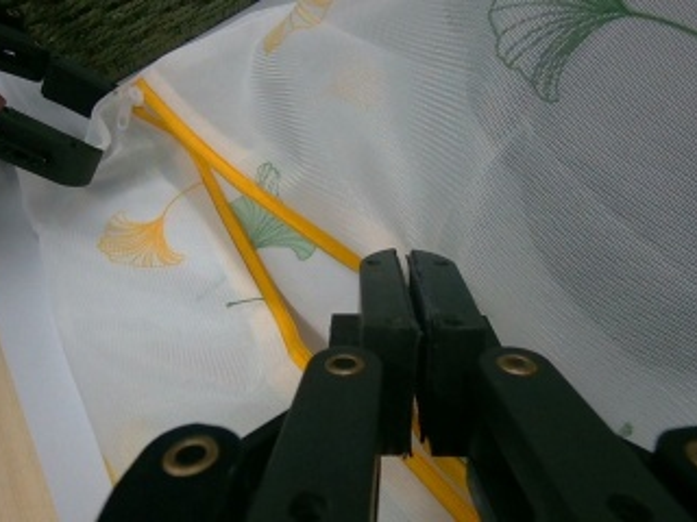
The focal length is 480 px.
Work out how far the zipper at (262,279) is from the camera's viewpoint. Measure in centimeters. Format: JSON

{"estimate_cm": 19.5}

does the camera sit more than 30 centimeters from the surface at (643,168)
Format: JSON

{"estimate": false}

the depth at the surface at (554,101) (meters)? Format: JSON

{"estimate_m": 0.219}

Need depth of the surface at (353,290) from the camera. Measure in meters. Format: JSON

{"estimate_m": 0.185}

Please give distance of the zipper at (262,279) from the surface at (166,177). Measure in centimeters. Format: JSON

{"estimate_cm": 9.4}

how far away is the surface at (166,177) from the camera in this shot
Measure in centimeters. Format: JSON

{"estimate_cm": 24.8}

